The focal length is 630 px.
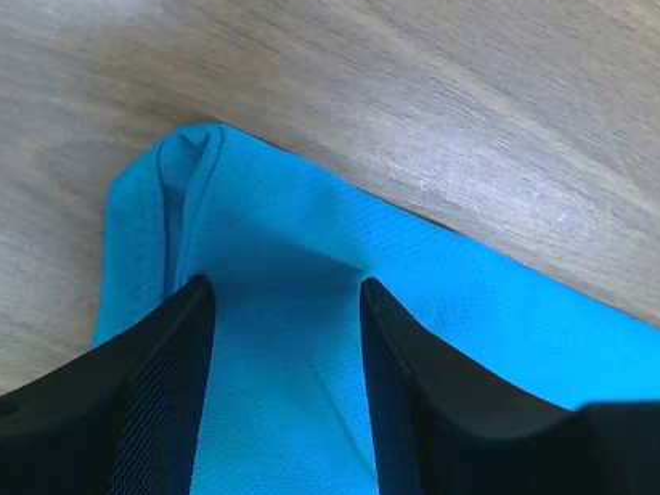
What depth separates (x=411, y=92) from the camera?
0.151 m

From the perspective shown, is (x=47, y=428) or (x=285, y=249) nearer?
(x=47, y=428)

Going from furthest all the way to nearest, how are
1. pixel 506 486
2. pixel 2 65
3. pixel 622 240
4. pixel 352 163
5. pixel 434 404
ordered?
pixel 622 240, pixel 352 163, pixel 2 65, pixel 434 404, pixel 506 486

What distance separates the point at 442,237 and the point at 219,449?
0.261ft

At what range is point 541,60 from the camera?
0.511ft

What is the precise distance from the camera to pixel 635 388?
190 millimetres

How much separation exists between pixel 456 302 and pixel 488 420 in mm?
97

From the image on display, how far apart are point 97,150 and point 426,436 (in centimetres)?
10.5

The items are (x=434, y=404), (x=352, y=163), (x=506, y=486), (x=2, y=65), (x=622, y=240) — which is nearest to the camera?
(x=506, y=486)

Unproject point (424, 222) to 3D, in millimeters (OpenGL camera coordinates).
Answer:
(24, 6, -159)

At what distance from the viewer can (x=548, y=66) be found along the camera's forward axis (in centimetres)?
15.7

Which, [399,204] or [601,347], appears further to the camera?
[601,347]

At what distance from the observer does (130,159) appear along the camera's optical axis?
141mm

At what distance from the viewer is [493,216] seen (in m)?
0.165

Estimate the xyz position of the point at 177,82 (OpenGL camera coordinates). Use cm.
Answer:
(-3.4, 3.7, -13.8)

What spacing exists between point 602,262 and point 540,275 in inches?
0.80

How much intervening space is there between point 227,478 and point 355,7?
123 mm

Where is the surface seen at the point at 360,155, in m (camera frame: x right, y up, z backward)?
(0.007, 0.023, -0.152)

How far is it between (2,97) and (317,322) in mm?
90

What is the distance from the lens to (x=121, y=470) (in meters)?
0.076

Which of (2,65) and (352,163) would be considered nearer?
(2,65)

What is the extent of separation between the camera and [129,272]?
14.5cm

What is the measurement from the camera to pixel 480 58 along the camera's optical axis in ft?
0.500
